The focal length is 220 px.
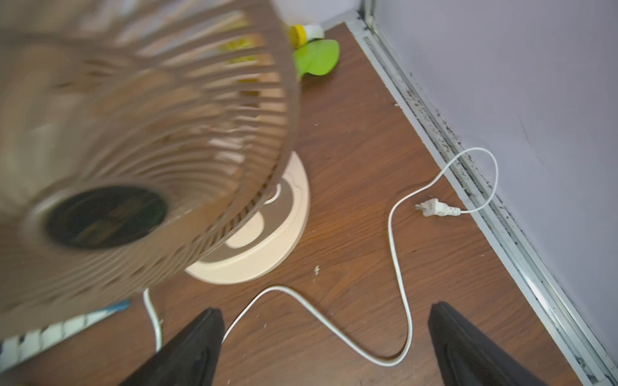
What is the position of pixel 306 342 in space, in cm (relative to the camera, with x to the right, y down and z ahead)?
(-1.0, 17.7, 27.7)

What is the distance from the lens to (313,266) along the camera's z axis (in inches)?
11.88

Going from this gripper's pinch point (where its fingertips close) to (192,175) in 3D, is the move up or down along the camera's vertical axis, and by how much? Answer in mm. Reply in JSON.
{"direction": "up", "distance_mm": 61}

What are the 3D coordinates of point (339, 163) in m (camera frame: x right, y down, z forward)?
(0.039, -0.044, 0.338)

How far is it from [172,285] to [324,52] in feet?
1.42

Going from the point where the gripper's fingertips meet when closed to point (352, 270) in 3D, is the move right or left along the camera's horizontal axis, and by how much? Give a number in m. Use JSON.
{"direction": "right", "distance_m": 0.051}

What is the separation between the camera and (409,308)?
273 millimetres

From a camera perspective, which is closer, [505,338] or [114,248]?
[114,248]

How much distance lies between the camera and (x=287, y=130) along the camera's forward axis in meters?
0.15

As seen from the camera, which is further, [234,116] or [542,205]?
[542,205]

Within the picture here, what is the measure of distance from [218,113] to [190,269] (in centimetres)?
25.4

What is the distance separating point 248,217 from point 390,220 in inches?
7.79

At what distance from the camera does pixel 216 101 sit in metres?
0.11

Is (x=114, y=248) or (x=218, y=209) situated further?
(x=218, y=209)

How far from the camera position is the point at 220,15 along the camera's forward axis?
0.09 meters

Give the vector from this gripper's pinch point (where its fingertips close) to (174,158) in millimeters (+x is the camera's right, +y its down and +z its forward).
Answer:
(-75, -68, 19)

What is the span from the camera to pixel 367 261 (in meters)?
0.29

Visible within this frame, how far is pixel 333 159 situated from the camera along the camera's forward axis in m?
0.34

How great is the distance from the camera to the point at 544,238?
285mm

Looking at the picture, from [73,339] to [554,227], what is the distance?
0.68 metres

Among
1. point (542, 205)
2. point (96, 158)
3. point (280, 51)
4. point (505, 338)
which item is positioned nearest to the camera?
point (96, 158)

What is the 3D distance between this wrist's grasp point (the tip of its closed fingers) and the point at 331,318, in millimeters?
212

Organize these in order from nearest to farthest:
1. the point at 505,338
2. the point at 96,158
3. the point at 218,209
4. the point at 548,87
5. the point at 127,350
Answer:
the point at 96,158
the point at 218,209
the point at 548,87
the point at 505,338
the point at 127,350

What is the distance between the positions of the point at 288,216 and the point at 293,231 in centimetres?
1.9

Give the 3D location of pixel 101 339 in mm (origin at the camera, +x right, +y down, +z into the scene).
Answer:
(-310, 197, 314)

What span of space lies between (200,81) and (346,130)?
10.91 inches

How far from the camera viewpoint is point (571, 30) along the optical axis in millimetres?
189
